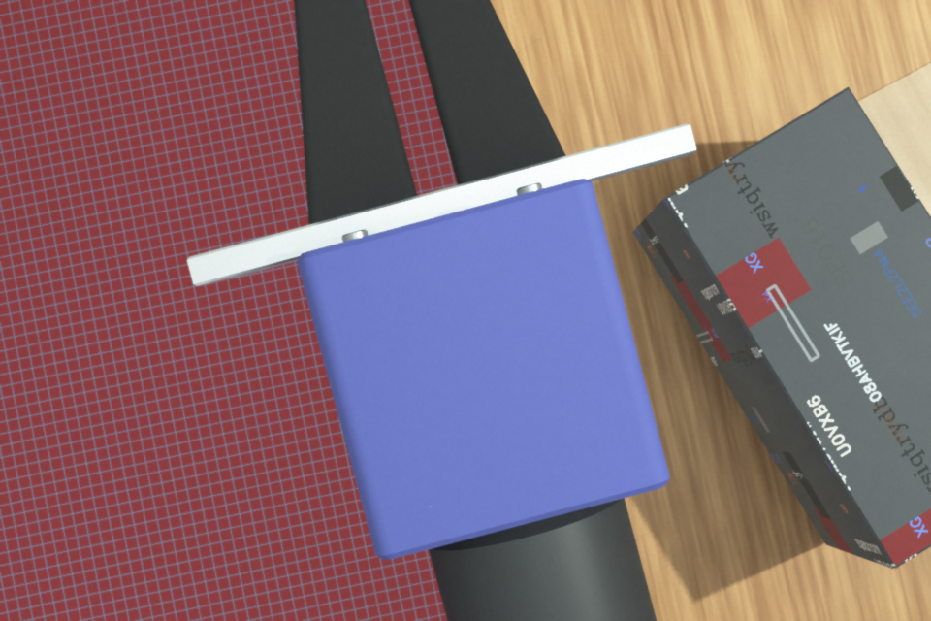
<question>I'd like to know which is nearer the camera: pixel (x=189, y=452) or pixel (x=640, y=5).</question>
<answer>pixel (x=640, y=5)</answer>
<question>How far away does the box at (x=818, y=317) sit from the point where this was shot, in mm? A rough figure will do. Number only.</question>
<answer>429</answer>
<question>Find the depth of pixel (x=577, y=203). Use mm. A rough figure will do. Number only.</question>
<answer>265</answer>
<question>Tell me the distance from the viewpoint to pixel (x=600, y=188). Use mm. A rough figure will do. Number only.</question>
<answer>516</answer>
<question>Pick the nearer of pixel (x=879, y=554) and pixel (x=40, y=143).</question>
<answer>pixel (x=879, y=554)</answer>
